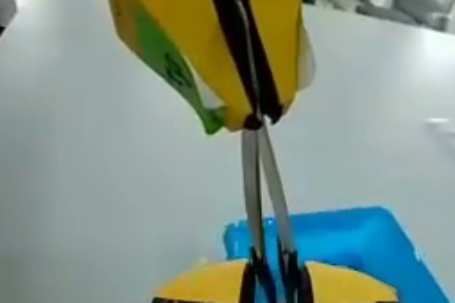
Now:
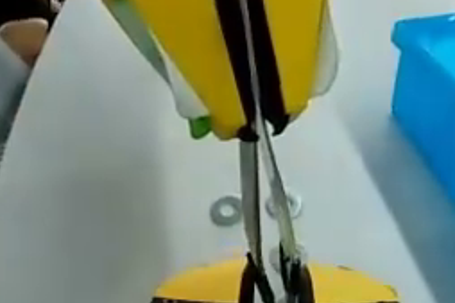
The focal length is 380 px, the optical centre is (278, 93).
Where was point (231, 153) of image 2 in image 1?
[85, 287]
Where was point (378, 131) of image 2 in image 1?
hidden
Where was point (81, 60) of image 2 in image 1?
out of view
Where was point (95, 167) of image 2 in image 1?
out of view
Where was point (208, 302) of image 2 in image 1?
on the gripper
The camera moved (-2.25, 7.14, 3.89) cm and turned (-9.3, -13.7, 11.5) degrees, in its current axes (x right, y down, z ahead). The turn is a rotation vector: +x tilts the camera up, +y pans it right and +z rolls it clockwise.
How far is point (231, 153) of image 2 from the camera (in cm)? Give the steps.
Same point in image 1: (85, 287)
Lens distortion: too large to triangulate
Depth by eye ≈ 18.9 cm
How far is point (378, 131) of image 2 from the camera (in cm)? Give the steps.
Same point in image 1: hidden, so can't triangulate
Depth by eye ≈ 19.7 cm
